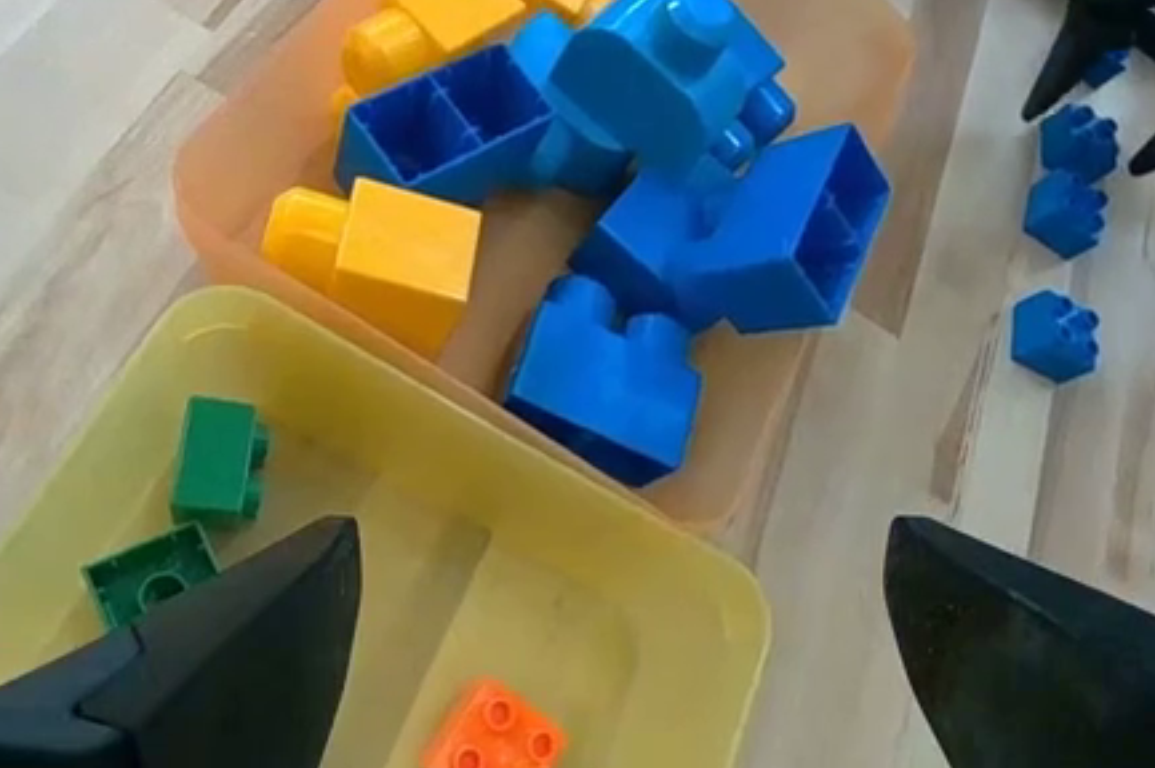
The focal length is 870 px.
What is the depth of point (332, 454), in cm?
28.2
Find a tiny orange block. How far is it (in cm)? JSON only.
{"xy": [497, 748], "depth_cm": 25.7}
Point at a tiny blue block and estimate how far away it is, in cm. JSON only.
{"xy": [1054, 334], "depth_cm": 39.5}
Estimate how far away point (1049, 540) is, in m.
0.384
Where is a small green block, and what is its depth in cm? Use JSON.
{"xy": [153, 572], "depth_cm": 23.7}
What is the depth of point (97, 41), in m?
0.302
